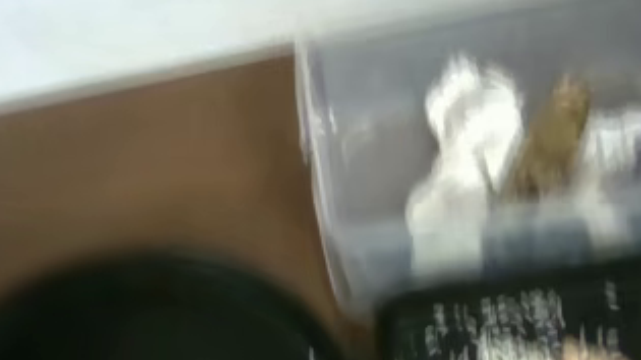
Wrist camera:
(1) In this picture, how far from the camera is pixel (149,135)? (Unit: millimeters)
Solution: 597 mm
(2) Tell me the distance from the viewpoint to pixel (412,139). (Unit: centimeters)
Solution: 54.7 cm
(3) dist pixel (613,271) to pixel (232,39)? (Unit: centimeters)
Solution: 37.7 cm
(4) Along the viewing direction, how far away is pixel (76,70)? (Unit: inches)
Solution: 24.2 in
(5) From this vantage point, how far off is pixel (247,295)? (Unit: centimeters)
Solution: 47.7 cm
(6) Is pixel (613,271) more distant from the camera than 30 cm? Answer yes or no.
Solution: Yes
